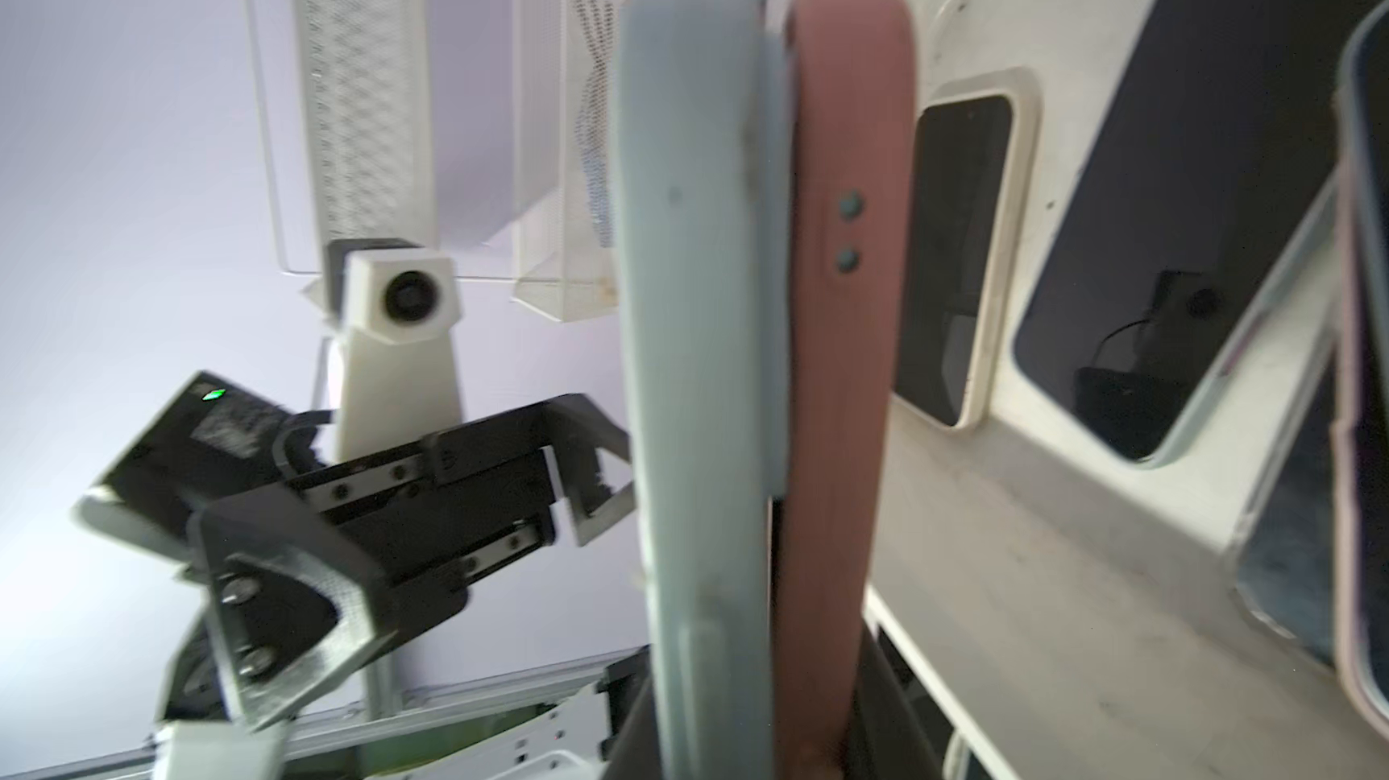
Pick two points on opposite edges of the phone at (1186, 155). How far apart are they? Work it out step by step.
Actual size ≈ 7.4 cm
Opposite edges: (1104, 120), (1330, 218)
Apparent size = √((1330 − 1104)² + (218 − 120)²) = 246 px
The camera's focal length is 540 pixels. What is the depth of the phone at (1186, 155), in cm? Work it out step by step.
Depth = focal length × actual size ÷ apparent size = 540 × 7.4 ÷ 246 = 16.2 cm
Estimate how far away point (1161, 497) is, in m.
0.187
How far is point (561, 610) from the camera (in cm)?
75.0
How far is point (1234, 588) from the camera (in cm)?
16.6
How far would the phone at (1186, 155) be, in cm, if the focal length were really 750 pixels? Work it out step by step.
Depth = focal length × actual size ÷ apparent size = 750 × 7.4 ÷ 246 = 22.6 cm
